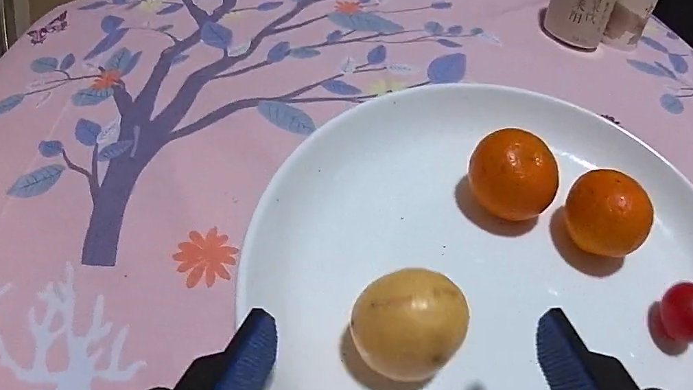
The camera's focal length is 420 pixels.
(1) Could you tell me the width of the speckled yellow round fruit seen at x=409, y=320? Reply in plain English.
Solution: 3.9 cm, roughly.
(2) Of the pink cloth and the speckled yellow round fruit seen at x=409, y=320, which one is farther from the camera? Reply in plain English.
Solution: The pink cloth, by depth.
(3) The pink cloth seen at x=59, y=259 from the cherry tomato seen at x=684, y=305, distance? Reply in plain English.
Solution: It comes to 31.6 cm.
